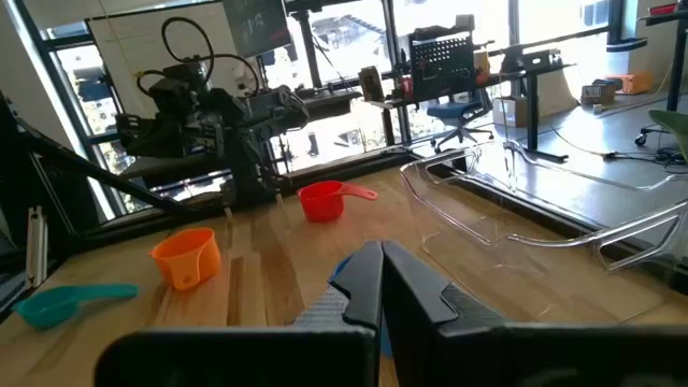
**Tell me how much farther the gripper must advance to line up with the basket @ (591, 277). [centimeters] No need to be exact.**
Around 20 centimeters to go.

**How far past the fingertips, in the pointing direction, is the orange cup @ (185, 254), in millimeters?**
Looks like 304 millimeters.

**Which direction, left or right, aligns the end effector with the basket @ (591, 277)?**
I'm going with right.

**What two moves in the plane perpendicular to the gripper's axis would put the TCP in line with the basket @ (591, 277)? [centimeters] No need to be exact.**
Shift 23 centimeters right and 15 centimeters down.

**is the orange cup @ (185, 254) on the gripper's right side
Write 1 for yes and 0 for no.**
0

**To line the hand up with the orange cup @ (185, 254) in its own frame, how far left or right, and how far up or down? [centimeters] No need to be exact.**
It's 23 centimeters left and 18 centimeters down.

